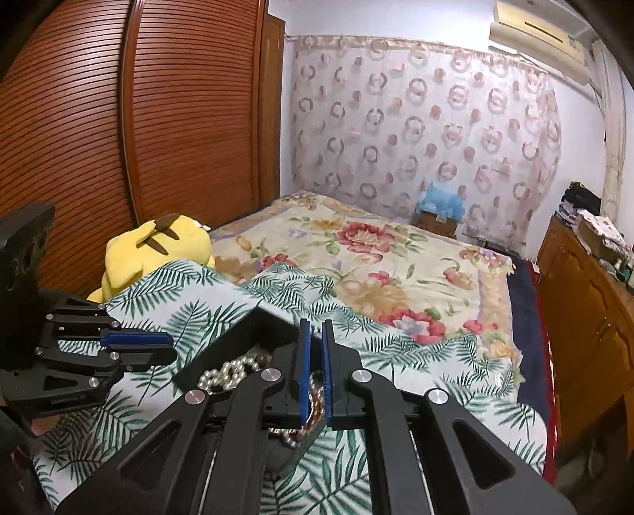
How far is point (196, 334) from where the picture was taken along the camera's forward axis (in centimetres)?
28.9

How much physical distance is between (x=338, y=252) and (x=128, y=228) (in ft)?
2.846

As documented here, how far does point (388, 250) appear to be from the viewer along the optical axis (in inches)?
41.11

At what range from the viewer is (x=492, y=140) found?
1.267m

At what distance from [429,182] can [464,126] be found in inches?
21.81

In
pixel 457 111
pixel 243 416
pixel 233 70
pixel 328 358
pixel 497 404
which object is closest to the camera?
pixel 243 416

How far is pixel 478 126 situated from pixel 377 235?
1275mm

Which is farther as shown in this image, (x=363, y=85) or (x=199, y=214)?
(x=363, y=85)

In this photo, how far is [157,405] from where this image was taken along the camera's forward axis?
0.198 meters

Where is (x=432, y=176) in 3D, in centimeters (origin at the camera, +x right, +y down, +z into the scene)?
(92.0, -71.1, 167.0)

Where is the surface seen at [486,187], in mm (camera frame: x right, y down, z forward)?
(1306, -614, 1463)

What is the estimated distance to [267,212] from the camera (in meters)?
1.221

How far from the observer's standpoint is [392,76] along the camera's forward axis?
138.4cm

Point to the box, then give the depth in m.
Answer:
(246,329), 0.254 m

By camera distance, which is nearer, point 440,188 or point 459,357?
point 459,357

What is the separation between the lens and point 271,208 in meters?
1.288

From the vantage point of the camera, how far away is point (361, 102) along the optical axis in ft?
5.284

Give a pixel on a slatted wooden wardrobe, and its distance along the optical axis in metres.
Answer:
(159, 139), 0.687 metres

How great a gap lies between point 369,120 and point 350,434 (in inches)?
79.88
